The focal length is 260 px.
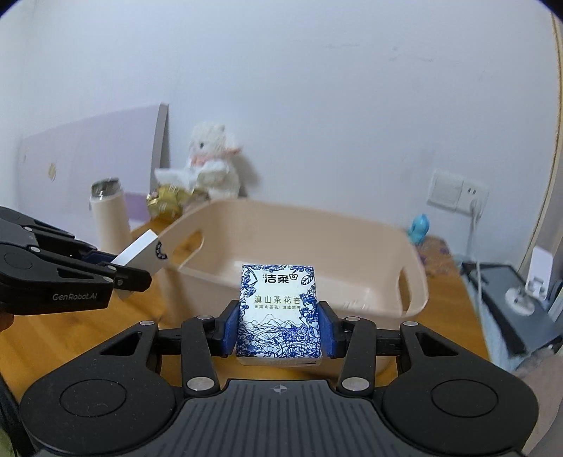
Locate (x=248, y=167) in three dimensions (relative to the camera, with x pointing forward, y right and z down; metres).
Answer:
(0.718, -0.094, -0.224)

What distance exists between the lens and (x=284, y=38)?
0.515 meters

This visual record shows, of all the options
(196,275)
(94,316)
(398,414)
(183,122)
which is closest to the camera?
(398,414)

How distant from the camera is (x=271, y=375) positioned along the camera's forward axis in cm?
27.0

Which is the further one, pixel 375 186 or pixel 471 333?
pixel 375 186

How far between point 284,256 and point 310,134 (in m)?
0.367

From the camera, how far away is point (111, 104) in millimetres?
736

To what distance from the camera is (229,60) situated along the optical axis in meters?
0.578

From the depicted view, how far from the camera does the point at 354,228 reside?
380 millimetres

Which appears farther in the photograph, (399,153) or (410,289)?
(399,153)

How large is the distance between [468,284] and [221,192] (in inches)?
26.62

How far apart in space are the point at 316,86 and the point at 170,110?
1.502 ft

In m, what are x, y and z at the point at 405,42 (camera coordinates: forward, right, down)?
(0.436, 0.297, -0.491)

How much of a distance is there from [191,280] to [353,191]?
53.8cm

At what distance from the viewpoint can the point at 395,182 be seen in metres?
0.618

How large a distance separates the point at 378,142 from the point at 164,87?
2.174 feet

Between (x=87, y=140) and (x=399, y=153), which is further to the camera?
(x=87, y=140)

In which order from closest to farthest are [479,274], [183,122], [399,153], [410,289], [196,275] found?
[196,275], [410,289], [479,274], [399,153], [183,122]

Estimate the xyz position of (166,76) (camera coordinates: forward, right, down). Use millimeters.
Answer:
(640, -363, -536)

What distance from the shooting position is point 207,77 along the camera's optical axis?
616 mm

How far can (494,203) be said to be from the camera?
0.541 metres

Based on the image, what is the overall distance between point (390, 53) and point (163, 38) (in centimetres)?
67.9

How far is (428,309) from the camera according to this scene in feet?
1.249
